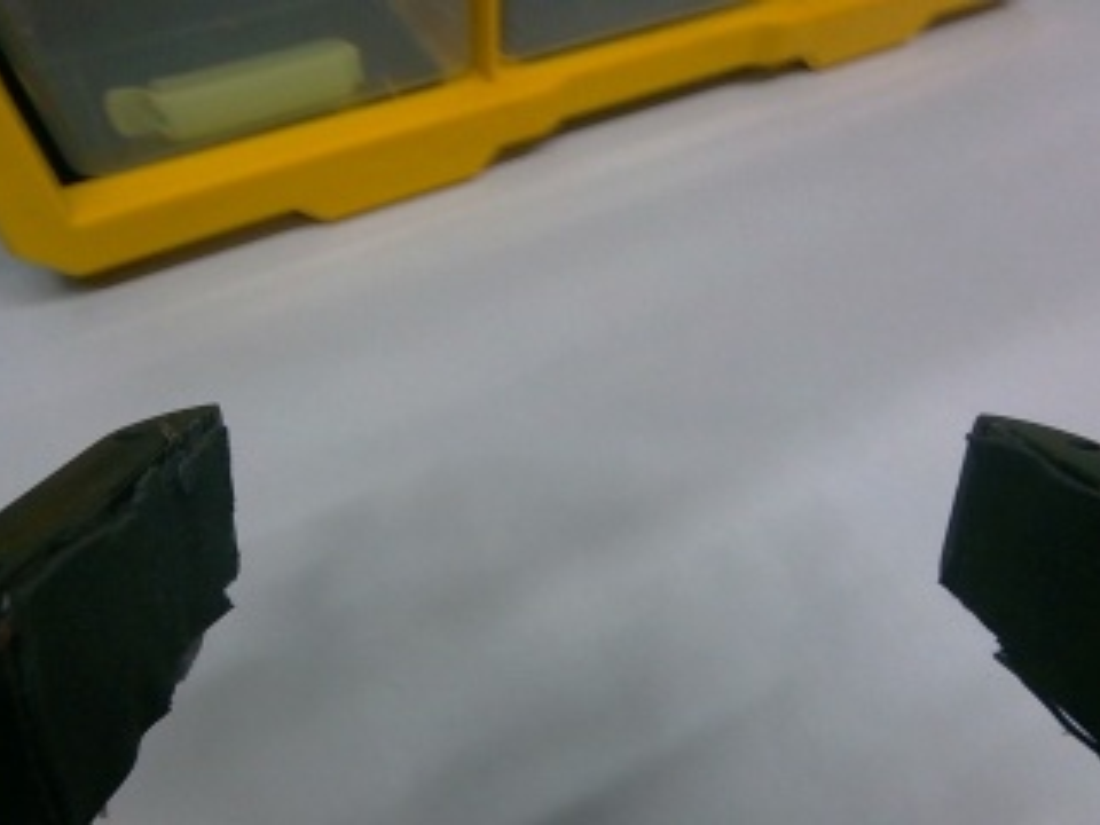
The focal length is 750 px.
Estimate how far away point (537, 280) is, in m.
0.201
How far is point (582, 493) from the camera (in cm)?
16.1
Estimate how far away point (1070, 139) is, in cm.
24.8
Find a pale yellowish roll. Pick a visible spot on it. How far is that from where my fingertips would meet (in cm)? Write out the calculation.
Where the fingertips would meet: pixel (586, 455), depth ≈ 11.2 cm
Pale yellowish roll: pixel (235, 91), depth ≈ 18.8 cm
Forward = object depth − fingertip depth = 18.8 − 11.2 = 7.6 cm
Right of the fingertips ≈ -8.2 cm
Down from the fingertips ≈ -8.8 cm
Straight-line distance = √(forward² + right² + down²) = √(7.6² + (-8.2)² + (-8.8)²) = 14.2 cm
